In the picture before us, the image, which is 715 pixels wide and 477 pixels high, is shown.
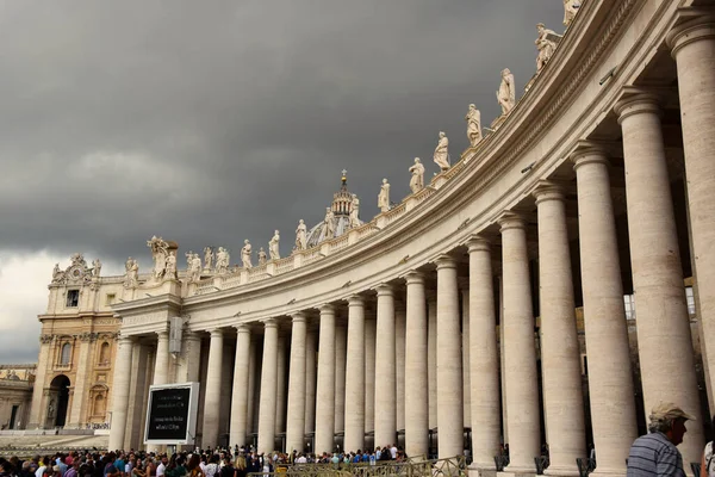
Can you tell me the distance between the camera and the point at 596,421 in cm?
2247

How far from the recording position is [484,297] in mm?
35094

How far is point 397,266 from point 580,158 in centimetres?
2192

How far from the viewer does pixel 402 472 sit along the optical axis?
111 feet

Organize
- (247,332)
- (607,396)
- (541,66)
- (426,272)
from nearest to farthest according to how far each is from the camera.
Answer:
(607,396), (541,66), (426,272), (247,332)

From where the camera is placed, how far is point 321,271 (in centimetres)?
5594

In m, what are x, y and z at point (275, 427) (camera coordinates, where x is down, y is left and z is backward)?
(19.03, 8.22, -66.44)

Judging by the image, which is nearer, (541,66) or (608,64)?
(608,64)

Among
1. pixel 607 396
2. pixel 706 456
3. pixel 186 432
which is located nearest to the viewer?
pixel 706 456

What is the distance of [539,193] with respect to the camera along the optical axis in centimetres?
2880

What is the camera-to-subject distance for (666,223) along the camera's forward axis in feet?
66.8

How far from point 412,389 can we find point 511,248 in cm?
1387

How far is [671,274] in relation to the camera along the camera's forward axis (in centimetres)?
1975

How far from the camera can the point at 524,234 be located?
106 feet

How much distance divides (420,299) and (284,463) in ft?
49.3

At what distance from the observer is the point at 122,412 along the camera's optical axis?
69.5 meters

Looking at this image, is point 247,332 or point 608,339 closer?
point 608,339

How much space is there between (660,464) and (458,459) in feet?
88.0

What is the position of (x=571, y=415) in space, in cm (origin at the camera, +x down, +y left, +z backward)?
(698, -843, -2600)

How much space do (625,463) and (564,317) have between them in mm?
6986

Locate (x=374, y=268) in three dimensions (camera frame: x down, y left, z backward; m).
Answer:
(2.25, -1.28, -48.84)

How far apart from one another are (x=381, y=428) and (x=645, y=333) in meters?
28.1
